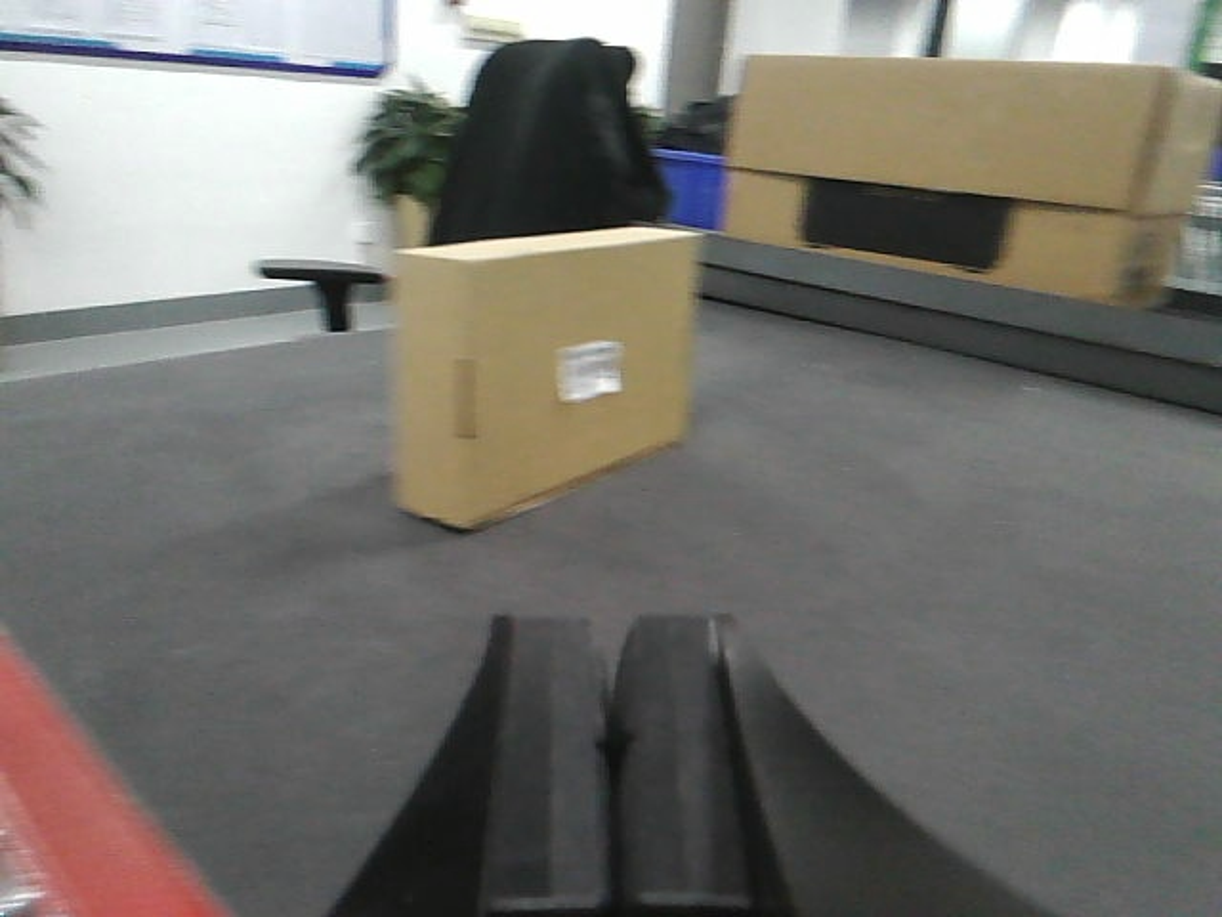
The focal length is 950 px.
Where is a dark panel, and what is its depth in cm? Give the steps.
Pixel: (907, 218)
Edge pixels: (804, 208), (1003, 237)
Apparent span = √((1003 - 804)² + (237 - 208)²) = 201 px
Real span ≈ 23.7 cm
Depth = focal length · real span / apparent span = 950 · 23.7 / 201 = 112.0 cm
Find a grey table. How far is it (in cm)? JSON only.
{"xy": [917, 518], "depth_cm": 60.0}
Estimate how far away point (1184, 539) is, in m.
0.592
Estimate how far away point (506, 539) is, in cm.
53.9
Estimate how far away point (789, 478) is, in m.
0.645
